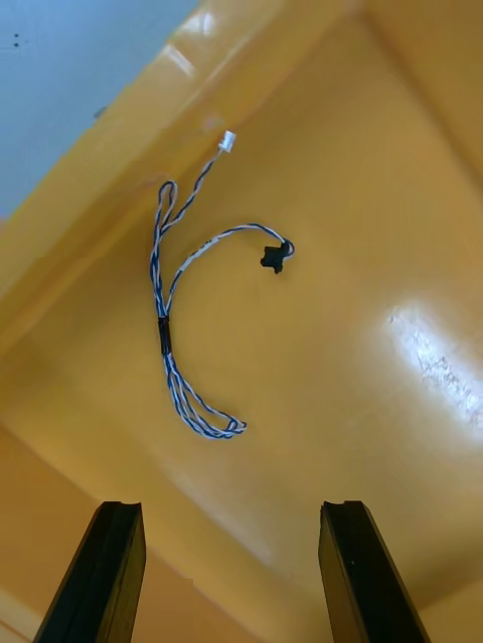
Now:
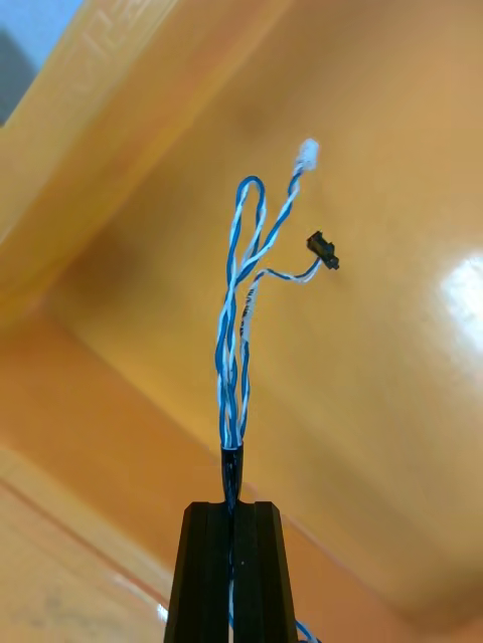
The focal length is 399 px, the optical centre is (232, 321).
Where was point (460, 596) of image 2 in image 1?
[326, 637]
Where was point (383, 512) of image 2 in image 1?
[258, 567]
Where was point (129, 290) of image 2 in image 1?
[41, 385]
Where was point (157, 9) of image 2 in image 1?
[37, 248]
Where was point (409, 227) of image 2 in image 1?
[260, 348]
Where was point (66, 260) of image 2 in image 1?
out of view
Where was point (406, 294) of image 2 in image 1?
[262, 397]
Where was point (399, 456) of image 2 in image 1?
[267, 521]
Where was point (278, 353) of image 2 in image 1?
[164, 438]
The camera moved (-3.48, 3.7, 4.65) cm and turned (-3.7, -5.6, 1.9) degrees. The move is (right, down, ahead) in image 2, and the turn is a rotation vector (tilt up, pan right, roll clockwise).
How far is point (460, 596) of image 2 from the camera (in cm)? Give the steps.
In image 1: (326, 637)
Lens distortion: too large to triangulate
Depth ≈ 22.8 cm
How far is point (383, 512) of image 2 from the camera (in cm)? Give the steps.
In image 1: (258, 567)
Lens distortion: small
Corrected for the turn = (258, 567) rotated by (3.7, 5.6, -1.9) degrees = (303, 534)
Disparity in x = 303 - 383 = -80 px
Pixels from centre = 303 - 232 = 71 px
Depth = (focal length · move right - pixels from centre · move ahead) / disparity = (399 · (-3.48) - 71 · 4.65) / (-80) = (-1388.52 - 330.15) / (-80) = -1718.67 / (-80) = 21.5 cm
